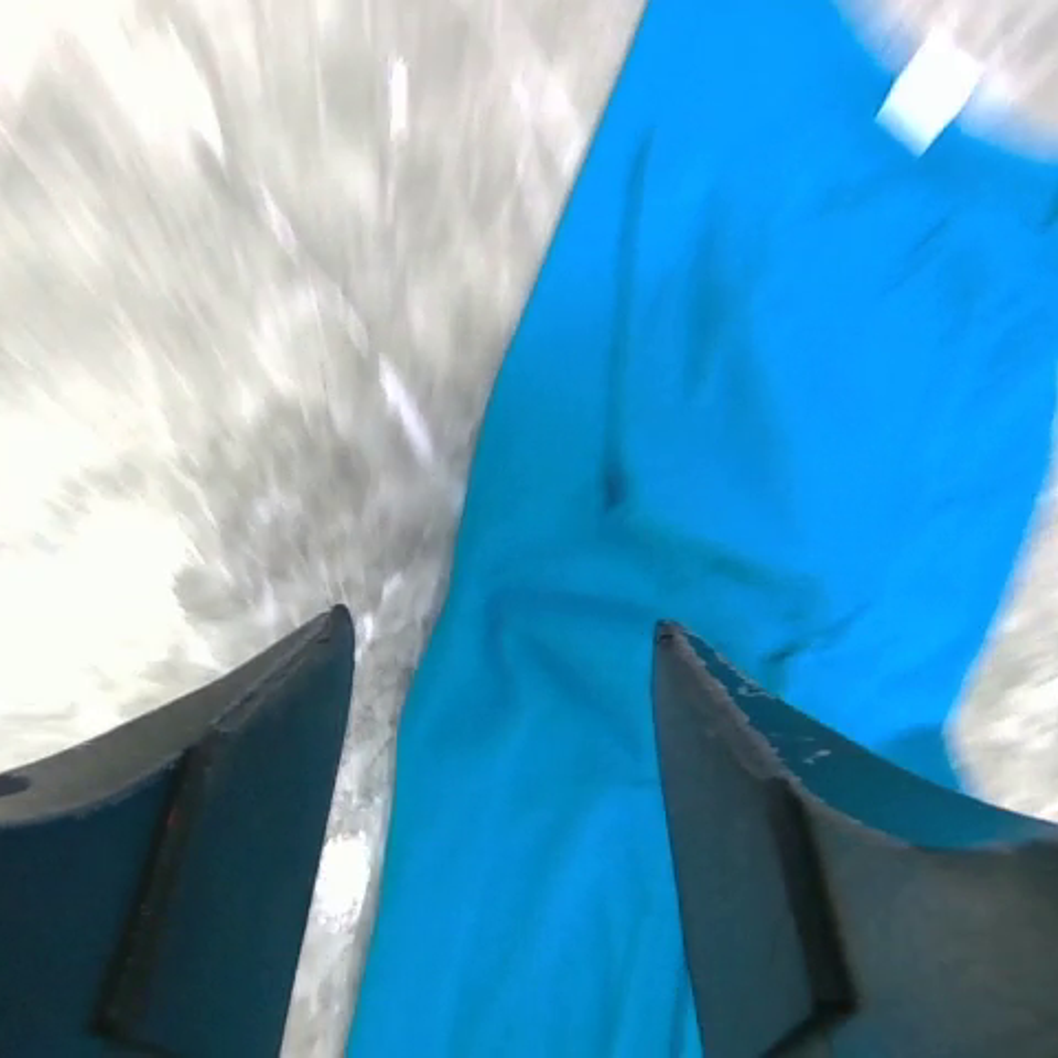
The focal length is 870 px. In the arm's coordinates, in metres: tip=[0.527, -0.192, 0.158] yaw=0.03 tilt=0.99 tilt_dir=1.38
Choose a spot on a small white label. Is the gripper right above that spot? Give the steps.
Small white label: pixel (942, 76)
Where the gripper would land: (389, 619)
Error right in the image ≈ 0.216 m
Error up in the image ≈ 0.219 m
Image right, in the arm's axes = (cos(yaw), sin(yaw)) = (cos(0.03), sin(0.03)) = (1.000, 0.030)
Image up, in the arm's axes = (-sin(yaw), cos(yaw)) = (-0.030, 1.000)
Move = error right × image right + error up × image up = 0.216 × (1.000, 0.030) + 0.219 × (-0.030, 1.000) = (0.209, 0.225) m
Goal = tip + move = (0.527, -0.192) + (0.209, 0.225) = (0.736, 0.033) m
Distance to move = √(0.209² + 0.225²) = 0.307 m
Lined up (within 0.02 m)? 0.307 ≥ 0.02, so no
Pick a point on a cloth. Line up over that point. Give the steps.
Cloth: pixel (765, 435)
Where the gripper would land: (389, 619)
Error right in the image ≈ 0.128 m
Error up in the image ≈ 0.065 m
Image right, in the arm's axes = (cos(yaw), sin(yaw)) = (cos(0.03), sin(0.03)) = (1.000, 0.030)
Image up, in the arm's axes = (-sin(yaw), cos(yaw)) = (-0.030, 1.000)
Move = error right × image right + error up × image up = 0.128 × (1.000, 0.030) + 0.065 × (-0.030, 1.000) = (0.126, 0.069) m
Goal = tip + move = (0.527, -0.192) + (0.126, 0.069) = (0.653, -0.123) m
Distance to move = √(0.126² + 0.069²) = 0.144 m
Lined up to begin with (within 0.02 m)? 0.144 ≥ 0.02, so no
